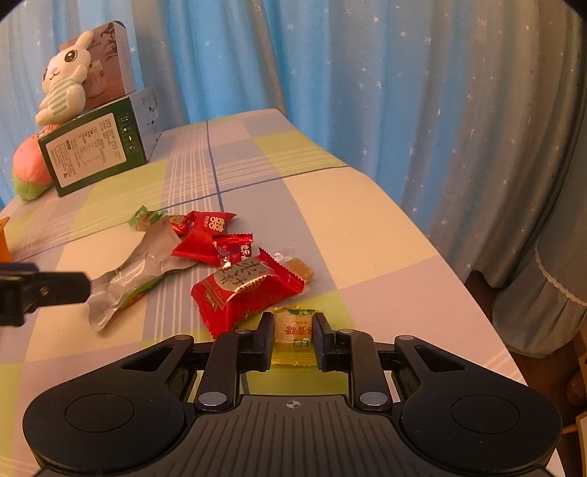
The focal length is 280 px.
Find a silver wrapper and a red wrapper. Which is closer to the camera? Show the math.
Silver wrapper: at (149, 260), depth ≈ 20.8 cm
Red wrapper: at (231, 295), depth ≈ 16.3 cm
Compare the depths: 16.3 < 20.8
Closer: red wrapper
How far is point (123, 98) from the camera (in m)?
0.333
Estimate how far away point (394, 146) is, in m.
0.749
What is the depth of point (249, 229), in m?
0.258
